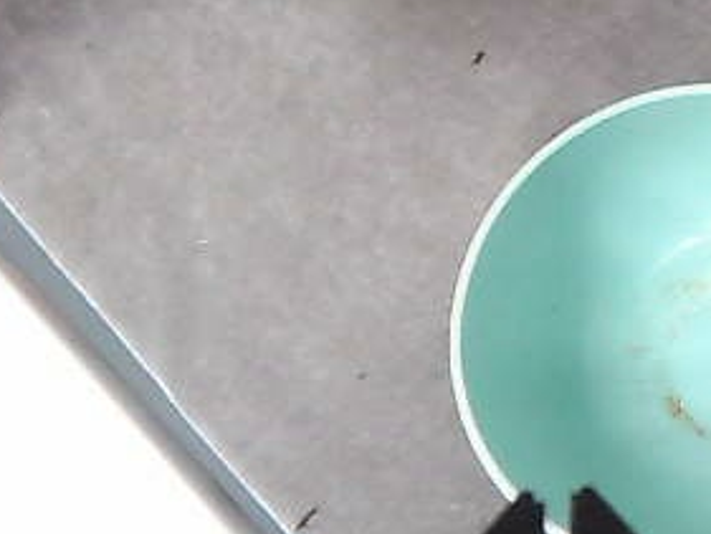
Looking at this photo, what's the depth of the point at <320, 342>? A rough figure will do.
37 cm
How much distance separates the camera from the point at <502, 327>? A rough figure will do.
29 cm
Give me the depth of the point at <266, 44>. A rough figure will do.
42 cm
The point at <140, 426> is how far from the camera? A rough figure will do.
40 cm
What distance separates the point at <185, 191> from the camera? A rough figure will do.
42 cm
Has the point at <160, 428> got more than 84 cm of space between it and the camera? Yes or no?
No
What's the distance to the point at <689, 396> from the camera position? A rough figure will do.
31 cm
